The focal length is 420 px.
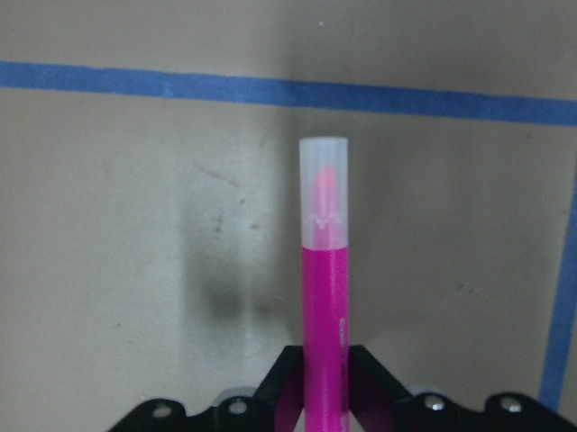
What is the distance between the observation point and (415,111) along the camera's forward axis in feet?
0.547

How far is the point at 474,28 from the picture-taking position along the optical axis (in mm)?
163

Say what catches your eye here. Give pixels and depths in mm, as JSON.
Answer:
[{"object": "pink pen", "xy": [325, 315], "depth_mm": 137}]

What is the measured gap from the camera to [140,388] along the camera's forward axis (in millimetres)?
179

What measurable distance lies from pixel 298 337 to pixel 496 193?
10.1cm

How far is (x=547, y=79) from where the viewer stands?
16.6cm

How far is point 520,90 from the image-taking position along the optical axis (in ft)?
0.546

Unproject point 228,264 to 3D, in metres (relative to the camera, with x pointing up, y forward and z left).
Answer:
(-0.019, 0.173, 0.026)

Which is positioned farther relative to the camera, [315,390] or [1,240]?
[1,240]

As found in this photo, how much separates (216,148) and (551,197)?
138mm

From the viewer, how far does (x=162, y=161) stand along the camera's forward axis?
16.8 cm

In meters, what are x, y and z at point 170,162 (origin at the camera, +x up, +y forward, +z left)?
(0.022, 0.168, 0.048)

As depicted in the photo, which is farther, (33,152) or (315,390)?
(33,152)

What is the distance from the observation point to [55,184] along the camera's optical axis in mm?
169

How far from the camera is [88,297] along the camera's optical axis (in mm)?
174

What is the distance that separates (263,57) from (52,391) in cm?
16.7

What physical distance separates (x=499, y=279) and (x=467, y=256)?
0.057 ft
